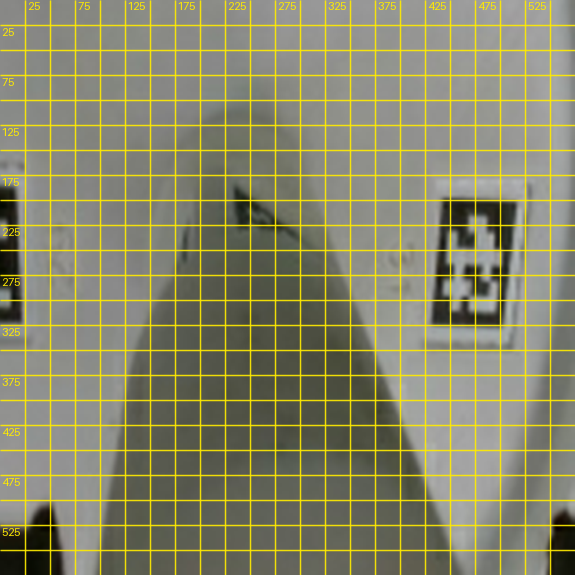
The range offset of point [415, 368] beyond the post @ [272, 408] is 4in.
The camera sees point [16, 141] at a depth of 5in.
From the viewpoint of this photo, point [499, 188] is 6in away.
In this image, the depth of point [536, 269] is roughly 6in.
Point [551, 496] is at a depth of 7in.
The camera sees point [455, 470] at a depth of 7in.
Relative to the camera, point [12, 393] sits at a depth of 6in.
